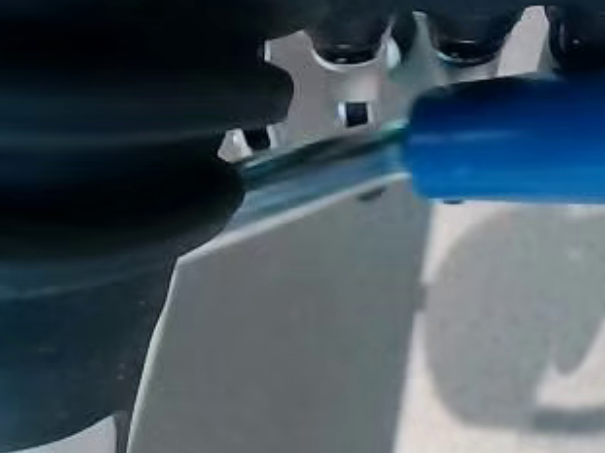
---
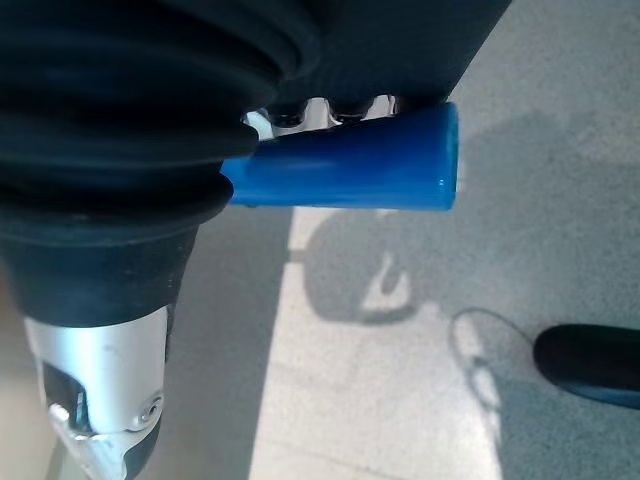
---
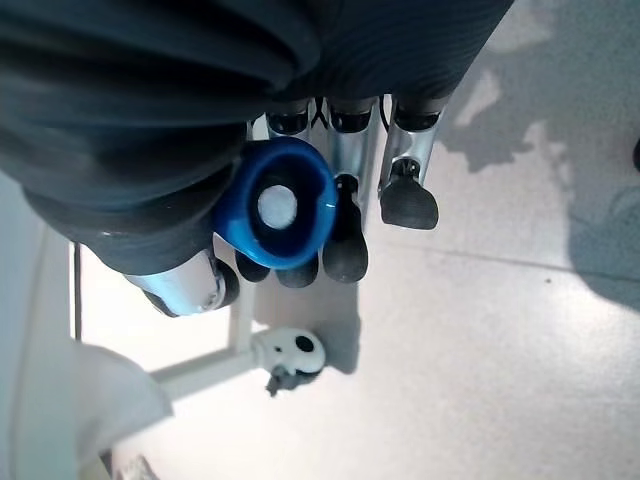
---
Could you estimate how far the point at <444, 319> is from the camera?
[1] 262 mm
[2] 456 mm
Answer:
2
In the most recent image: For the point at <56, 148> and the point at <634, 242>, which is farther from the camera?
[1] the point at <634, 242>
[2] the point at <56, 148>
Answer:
1
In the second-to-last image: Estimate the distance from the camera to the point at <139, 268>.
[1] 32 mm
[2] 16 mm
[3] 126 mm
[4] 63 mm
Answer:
4
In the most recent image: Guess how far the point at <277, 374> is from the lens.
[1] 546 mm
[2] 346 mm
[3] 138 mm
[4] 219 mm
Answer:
1
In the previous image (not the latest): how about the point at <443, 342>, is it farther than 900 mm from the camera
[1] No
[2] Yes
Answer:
1
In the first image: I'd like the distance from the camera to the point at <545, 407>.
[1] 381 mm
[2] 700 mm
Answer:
1
